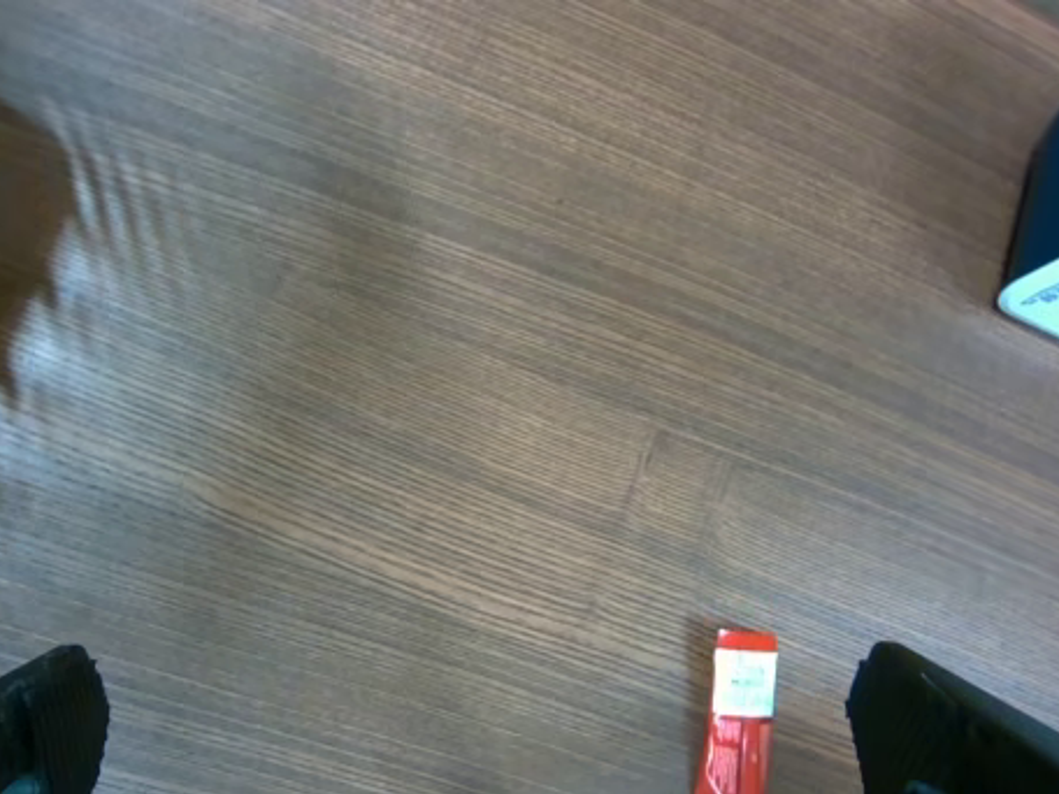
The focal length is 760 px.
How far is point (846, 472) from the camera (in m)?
0.331
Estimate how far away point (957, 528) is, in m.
0.337
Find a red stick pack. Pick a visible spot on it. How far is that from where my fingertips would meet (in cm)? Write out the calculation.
Where the fingertips would meet: pixel (475, 686), depth ~ 9.5 cm
Red stick pack: pixel (746, 651), depth ~ 30.8 cm
Forward = object depth - fingertip depth = 30.8 - 9.5 = 21.3 cm
Right of the fingertips ~ 10.9 cm
Down from the fingertips ~ 6.1 cm
Straight-line distance = sqrt(forward**2 + right**2 + down**2) = sqrt(21.3**2 + 10.9**2 + 6.1**2) = 24.7 cm
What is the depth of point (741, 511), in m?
0.320
